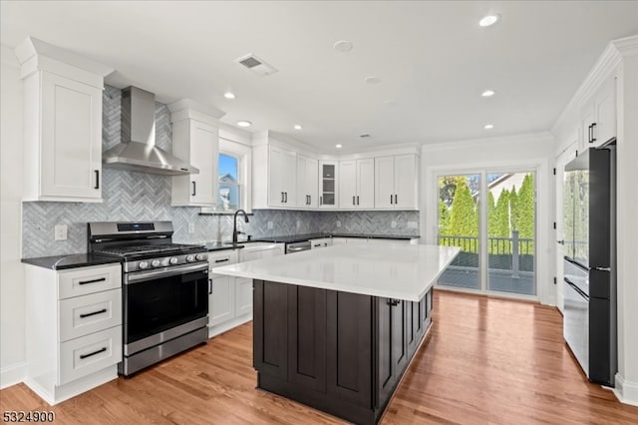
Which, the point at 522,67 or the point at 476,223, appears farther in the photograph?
the point at 476,223

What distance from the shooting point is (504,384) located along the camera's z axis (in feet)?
8.04

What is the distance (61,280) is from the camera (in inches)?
86.8

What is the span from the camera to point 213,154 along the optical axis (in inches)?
151

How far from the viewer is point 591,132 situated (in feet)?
9.26

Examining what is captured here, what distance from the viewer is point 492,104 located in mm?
3527

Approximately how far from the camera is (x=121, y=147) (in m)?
2.93

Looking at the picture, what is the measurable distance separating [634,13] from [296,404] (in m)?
3.28

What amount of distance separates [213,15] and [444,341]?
11.3 ft

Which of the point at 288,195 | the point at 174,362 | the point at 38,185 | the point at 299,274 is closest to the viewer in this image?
the point at 299,274

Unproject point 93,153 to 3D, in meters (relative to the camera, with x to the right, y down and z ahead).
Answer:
(-1.90, -0.50, 2.68)

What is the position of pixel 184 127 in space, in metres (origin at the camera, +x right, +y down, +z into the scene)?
(-1.51, -0.96, 3.59)

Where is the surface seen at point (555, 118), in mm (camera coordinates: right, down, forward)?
(2980, -1186, 4012)

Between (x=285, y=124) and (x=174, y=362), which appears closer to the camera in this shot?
(x=174, y=362)

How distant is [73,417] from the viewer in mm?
2064

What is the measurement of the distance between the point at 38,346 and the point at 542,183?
6053mm

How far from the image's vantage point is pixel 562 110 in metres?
3.70

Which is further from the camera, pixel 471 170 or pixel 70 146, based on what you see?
pixel 471 170

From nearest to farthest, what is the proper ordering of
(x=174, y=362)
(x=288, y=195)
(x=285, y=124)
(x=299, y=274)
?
(x=299, y=274), (x=174, y=362), (x=285, y=124), (x=288, y=195)

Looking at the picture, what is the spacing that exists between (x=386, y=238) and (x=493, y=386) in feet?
10.2

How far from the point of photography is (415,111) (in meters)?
3.76

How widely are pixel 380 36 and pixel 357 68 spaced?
49 cm

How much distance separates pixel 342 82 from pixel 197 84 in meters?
1.37
